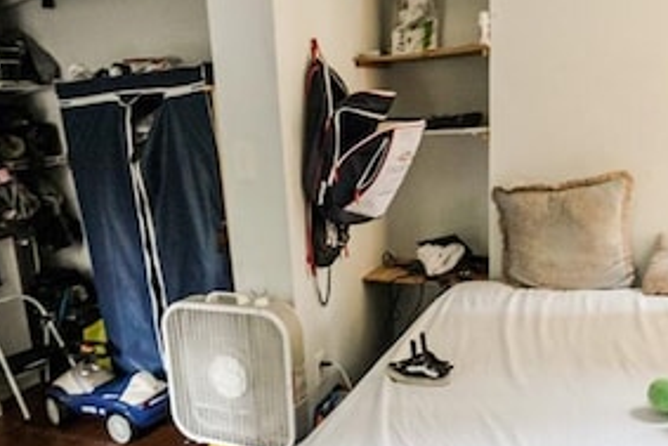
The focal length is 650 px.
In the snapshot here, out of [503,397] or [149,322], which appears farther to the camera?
[149,322]

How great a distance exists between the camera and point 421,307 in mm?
3298

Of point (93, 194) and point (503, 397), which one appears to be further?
point (93, 194)

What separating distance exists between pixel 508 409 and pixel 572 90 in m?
1.57

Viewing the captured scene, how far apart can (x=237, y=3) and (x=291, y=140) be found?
1.57 feet

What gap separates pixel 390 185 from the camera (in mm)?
2412

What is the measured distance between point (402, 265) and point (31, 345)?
209 cm

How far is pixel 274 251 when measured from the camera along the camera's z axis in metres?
2.39

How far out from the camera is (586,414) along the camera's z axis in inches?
61.0

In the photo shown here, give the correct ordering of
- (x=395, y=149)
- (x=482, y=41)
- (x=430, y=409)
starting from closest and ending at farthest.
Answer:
(x=430, y=409)
(x=395, y=149)
(x=482, y=41)

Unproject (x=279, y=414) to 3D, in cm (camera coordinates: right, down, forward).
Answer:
(-18, 63, 208)

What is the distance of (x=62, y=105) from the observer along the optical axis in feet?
9.76

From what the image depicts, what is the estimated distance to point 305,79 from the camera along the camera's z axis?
242cm

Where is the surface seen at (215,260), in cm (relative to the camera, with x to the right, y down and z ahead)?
(-50, 17, 272)

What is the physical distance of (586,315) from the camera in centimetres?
230

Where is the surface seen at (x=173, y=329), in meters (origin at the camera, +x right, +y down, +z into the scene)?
(-0.56, 0.37, 2.22)

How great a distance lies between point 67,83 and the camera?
115 inches

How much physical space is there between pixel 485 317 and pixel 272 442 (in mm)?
862

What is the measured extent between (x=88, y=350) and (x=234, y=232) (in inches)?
47.6

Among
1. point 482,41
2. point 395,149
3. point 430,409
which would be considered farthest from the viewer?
point 482,41

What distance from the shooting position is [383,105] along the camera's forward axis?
2.38 m

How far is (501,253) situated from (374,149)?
866 millimetres
